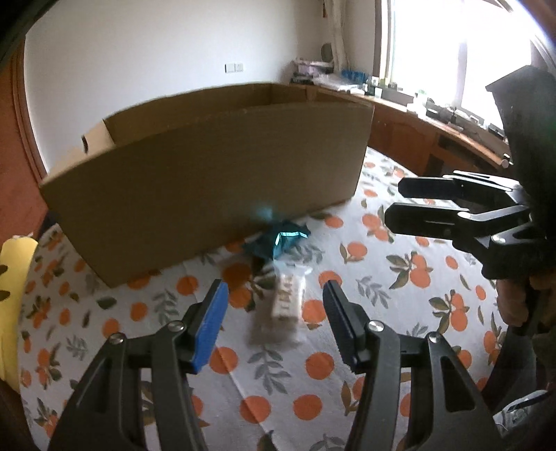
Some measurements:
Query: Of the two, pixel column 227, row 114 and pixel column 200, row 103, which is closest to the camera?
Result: Pixel column 227, row 114
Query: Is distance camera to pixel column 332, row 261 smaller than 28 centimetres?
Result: Yep
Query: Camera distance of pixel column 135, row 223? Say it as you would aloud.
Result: Thirteen centimetres
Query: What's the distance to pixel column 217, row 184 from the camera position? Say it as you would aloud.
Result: Fifteen centimetres
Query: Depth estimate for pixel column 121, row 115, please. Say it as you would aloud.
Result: Twenty-three centimetres
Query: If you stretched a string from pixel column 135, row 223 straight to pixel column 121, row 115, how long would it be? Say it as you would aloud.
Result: Twenty-four centimetres
